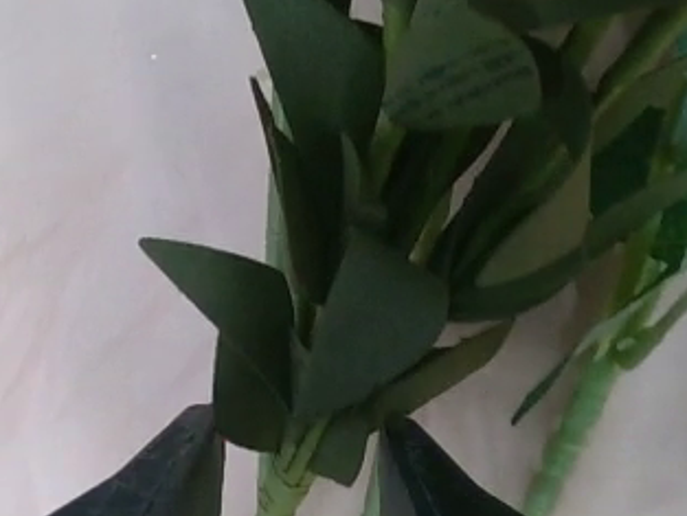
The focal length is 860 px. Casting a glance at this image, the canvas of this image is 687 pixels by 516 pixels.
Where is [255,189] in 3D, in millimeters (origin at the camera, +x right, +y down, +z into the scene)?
(-17, -12, 163)

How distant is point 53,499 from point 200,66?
0.367ft

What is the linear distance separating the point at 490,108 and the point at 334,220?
0.097 feet

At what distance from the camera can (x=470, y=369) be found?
13.6 cm

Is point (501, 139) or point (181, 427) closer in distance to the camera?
point (501, 139)

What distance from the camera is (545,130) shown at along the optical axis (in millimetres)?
102

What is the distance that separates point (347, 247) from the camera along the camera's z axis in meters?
0.110

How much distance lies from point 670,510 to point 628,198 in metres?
0.063

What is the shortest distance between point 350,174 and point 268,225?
0.052 metres

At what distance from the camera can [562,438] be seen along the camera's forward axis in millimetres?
147

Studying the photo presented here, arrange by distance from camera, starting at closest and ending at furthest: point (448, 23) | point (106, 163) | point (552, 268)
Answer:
1. point (448, 23)
2. point (552, 268)
3. point (106, 163)

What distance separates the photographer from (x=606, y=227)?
0.372ft

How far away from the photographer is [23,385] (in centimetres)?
19.9

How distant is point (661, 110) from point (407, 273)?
1.50 inches

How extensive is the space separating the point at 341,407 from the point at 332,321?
0.064 feet

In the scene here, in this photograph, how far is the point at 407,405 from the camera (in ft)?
0.442

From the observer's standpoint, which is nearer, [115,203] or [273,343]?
[273,343]

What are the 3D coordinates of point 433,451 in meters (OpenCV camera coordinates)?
(0.013, 0.028, 0.122)

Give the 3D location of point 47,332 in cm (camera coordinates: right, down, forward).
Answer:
(-6.7, 1.7, 19.2)

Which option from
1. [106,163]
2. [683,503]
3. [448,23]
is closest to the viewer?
[448,23]

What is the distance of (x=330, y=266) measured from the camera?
117 mm

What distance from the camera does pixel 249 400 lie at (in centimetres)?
13.1

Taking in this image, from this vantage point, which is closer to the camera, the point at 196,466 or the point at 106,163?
the point at 196,466
